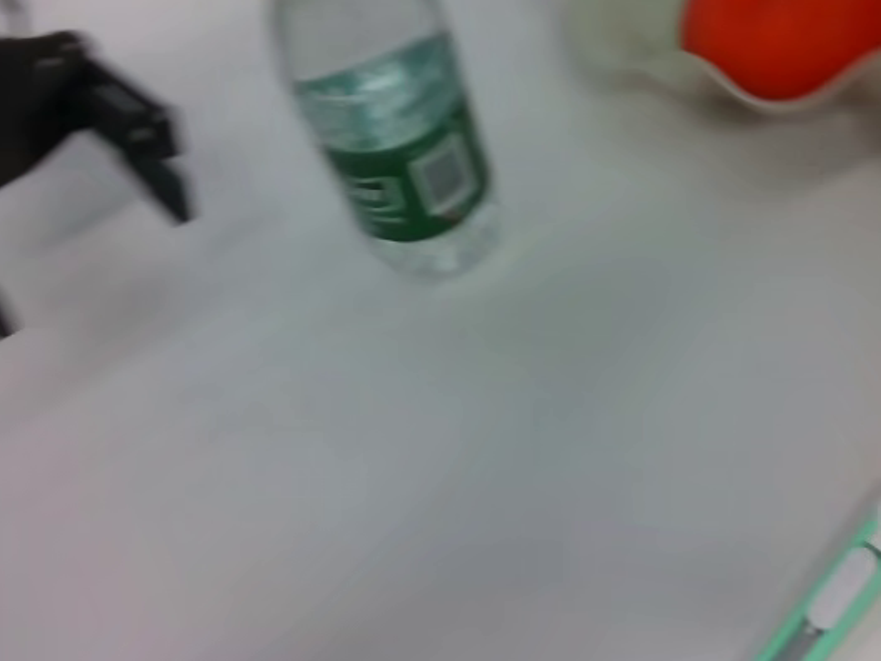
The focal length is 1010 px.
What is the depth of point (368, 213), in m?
0.371
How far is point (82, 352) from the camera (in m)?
0.425
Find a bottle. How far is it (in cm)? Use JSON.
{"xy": [362, 32], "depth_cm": 31.7}
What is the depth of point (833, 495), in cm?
32.9
